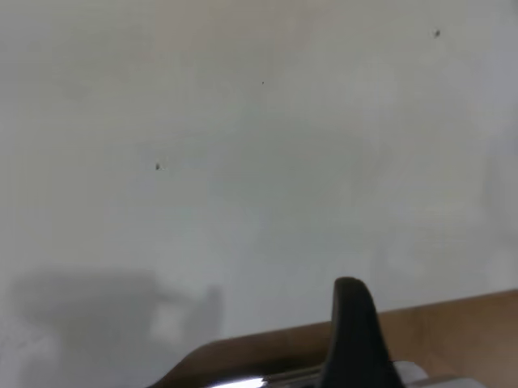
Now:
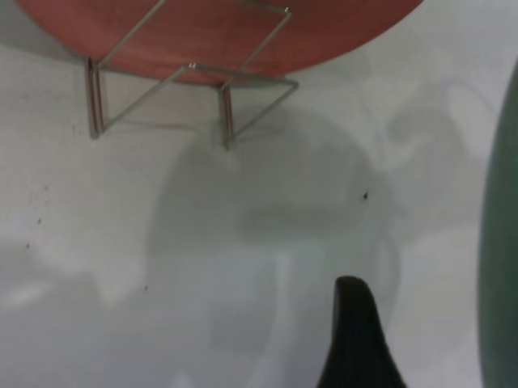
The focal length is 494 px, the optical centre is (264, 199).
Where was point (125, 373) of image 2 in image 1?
[247, 142]
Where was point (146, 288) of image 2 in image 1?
[257, 90]
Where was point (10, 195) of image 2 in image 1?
[168, 21]
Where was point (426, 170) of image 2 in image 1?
[494, 17]
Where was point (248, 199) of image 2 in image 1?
[332, 33]
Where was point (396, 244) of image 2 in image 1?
[465, 77]
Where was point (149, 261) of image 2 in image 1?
[259, 72]
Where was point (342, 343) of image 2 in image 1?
on the gripper
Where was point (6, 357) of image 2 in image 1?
[172, 121]
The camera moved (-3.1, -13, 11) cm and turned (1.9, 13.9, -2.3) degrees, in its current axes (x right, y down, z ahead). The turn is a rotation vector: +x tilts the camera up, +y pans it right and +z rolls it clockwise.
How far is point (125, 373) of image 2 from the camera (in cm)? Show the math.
Same point in image 1: (247, 142)
Lens distortion: small
Corrected for the turn = (247, 142) rotated by (-1.9, -13.9, 2.3) degrees = (126, 154)
Parallax in y = 154 - 373 = -219 px
Pixels from centre = 154 - 199 = -45 px
Depth = (focal length × move down - pixels from centre × move ahead) / parallax = (494 × (-13) - (-45) × 11) / (-219) = (-6422 - (-495)) / (-219) = -5927 / (-219) = 27.1 cm
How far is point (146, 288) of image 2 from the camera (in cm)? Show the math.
Same point in image 1: (257, 90)
Lens distortion: small
Corrected for the turn = (257, 90) rotated by (-1.9, -13.9, 2.3) degrees = (139, 101)
Parallax in y = 101 - 288 = -187 px
Pixels from centre = 101 - 199 = -98 px
Depth = (focal length × move down - pixels from centre × move ahead) / parallax = (494 × (-13) - (-98) × 11) / (-187) = (-6422 - (-1078)) / (-187) = -5344 / (-187) = 28.6 cm
